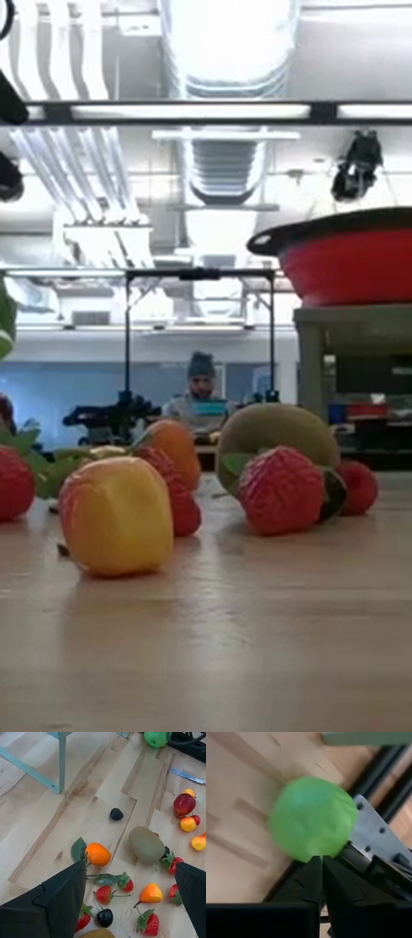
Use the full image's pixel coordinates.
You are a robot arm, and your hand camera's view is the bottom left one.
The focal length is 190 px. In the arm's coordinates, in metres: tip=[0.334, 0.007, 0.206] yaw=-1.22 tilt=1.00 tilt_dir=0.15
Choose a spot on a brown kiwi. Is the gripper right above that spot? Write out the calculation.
Brown kiwi: at (146, 843)
Going straight down, the gripper lands at: (84, 923)
Offset right in the picture ~ 0.090 m
Offset up in the picture ~ 0.127 m
Picture right, in the arm's axes = (cos(yaw), sin(yaw)) = (cos(-1.22), sin(-1.22)) = (0.344, -0.939)
Picture up, in the arm's axes = (-sin(yaw), cos(yaw)) = (0.939, 0.344)
Move = offset right * picture right + offset up * picture up = 0.090 * (0.344, -0.939) + 0.127 * (0.939, 0.344) = (0.150, -0.041) m
New position = tip + move = (0.334, 0.007) + (0.150, -0.041) = (0.484, -0.034) m
Distance to move = sqrt(0.150**2 + (-0.041)**2) = 0.156 m
Lined up (within 0.02 m)? 0.156 >= 0.02, so no
